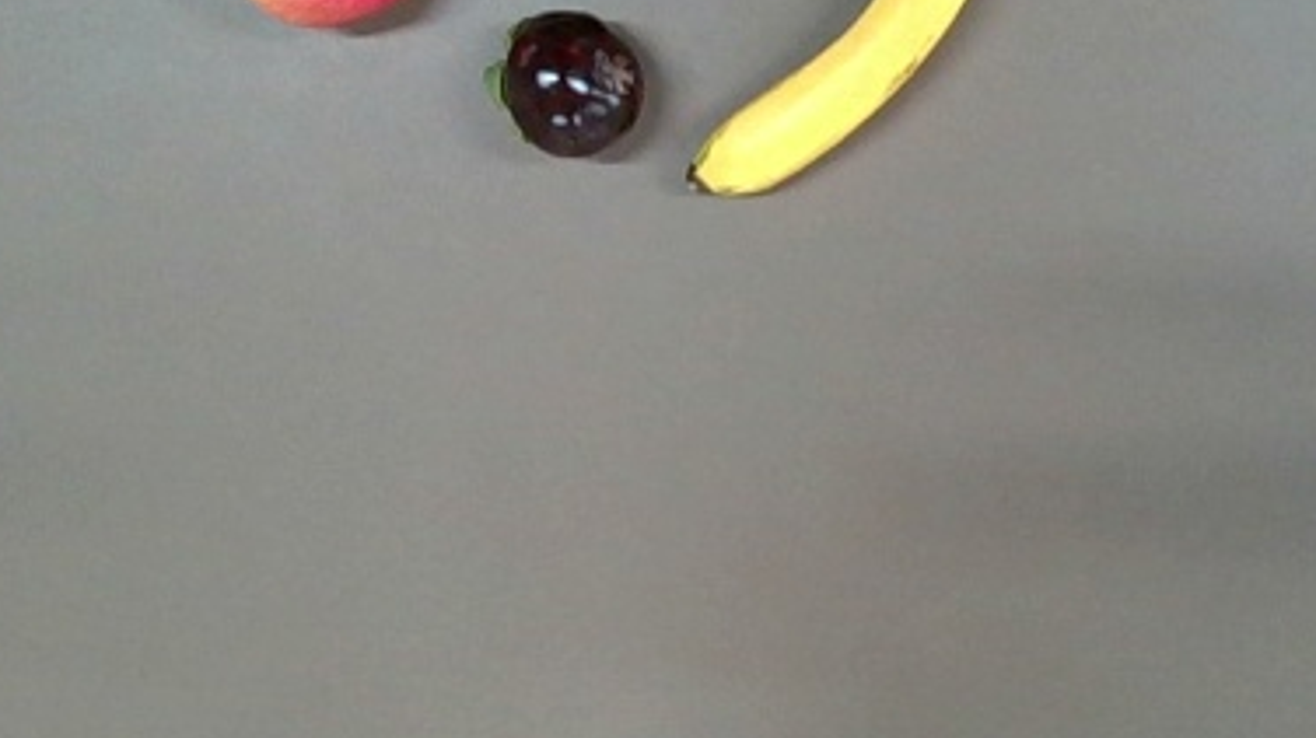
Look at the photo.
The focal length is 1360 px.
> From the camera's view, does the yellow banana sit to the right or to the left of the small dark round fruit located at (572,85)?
right
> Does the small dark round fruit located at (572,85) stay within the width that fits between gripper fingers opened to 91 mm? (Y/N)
Y
